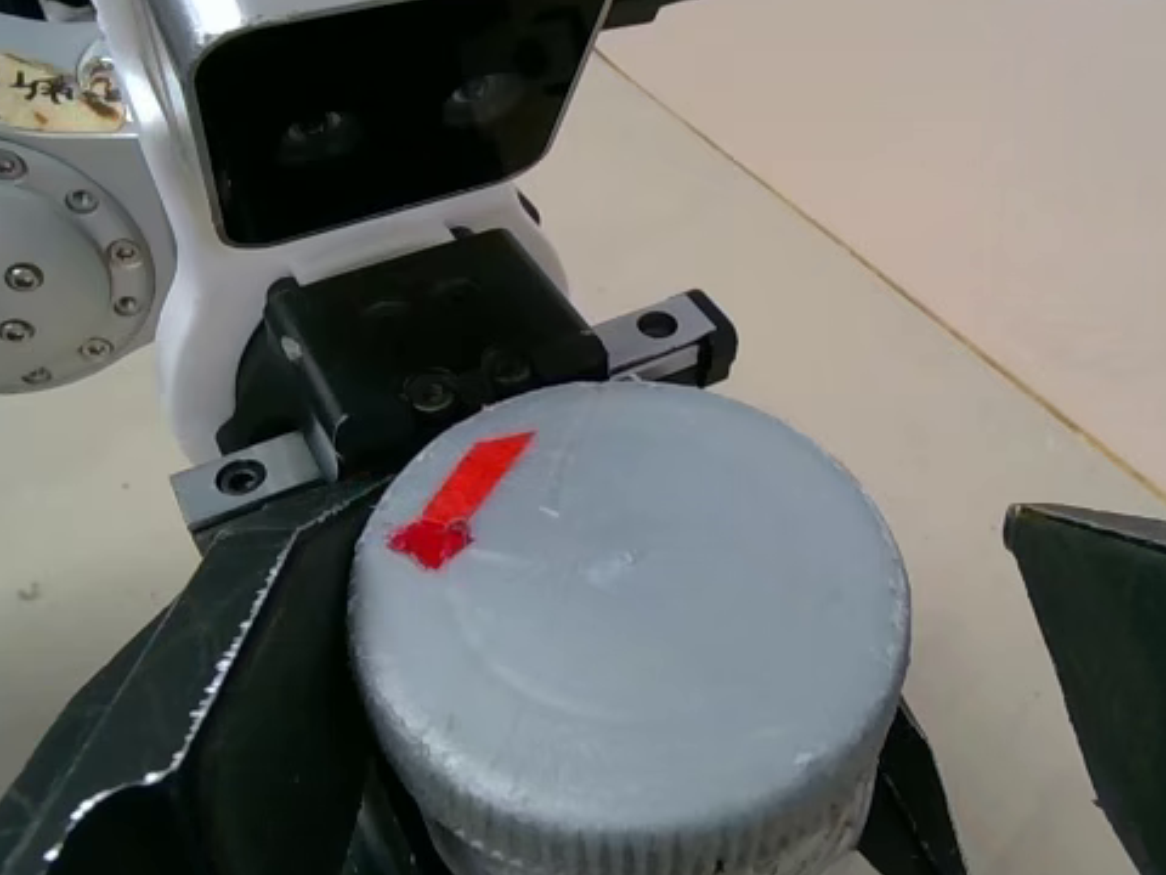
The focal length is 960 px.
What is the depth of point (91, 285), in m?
0.16
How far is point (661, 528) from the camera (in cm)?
8.8
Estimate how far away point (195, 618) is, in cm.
6.7
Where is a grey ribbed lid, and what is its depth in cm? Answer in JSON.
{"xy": [637, 689], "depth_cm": 7.6}
